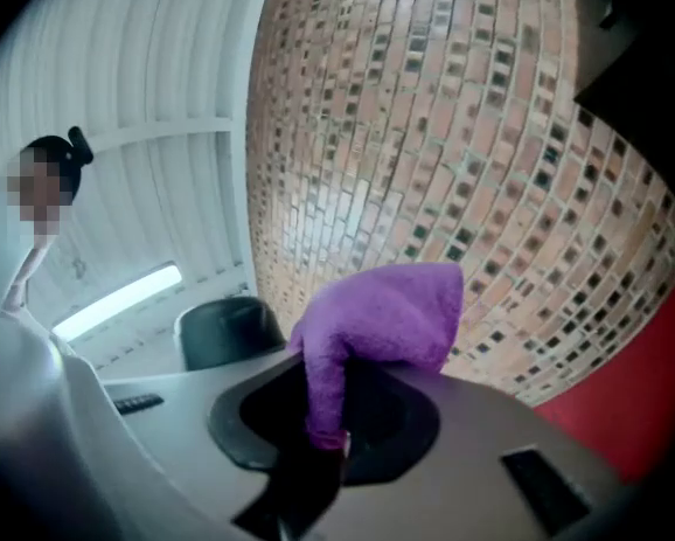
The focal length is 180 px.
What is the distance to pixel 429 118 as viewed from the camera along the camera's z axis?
0.36 meters

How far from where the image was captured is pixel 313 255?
0.95 metres

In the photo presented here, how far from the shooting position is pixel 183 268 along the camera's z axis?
1.44m

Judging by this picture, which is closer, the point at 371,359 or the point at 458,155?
the point at 371,359

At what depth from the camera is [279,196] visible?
3.021ft

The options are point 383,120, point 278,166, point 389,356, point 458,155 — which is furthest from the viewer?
point 278,166

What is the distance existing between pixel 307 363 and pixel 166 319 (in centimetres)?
242.3

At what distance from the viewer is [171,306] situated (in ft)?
4.83

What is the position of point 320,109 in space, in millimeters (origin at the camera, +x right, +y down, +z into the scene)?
(-58, -632, 533)

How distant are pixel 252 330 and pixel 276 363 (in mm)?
60

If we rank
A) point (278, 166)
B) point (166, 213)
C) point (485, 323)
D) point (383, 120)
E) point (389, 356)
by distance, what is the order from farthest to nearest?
1. point (166, 213)
2. point (278, 166)
3. point (485, 323)
4. point (383, 120)
5. point (389, 356)

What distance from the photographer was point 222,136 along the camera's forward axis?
1.09 meters

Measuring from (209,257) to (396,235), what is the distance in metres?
1.90

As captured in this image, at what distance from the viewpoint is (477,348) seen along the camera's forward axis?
55.7cm

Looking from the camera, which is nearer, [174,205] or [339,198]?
[339,198]

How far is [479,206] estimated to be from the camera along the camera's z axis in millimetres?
397

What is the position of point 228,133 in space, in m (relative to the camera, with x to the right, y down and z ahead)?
(-0.941, -1.184, 1.111)

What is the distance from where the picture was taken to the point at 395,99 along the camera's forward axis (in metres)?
0.39

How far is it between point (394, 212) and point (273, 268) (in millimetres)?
1058

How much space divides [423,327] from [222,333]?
0.440 ft

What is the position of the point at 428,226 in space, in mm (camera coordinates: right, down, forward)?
(288, -137, 516)

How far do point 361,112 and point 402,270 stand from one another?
0.64m
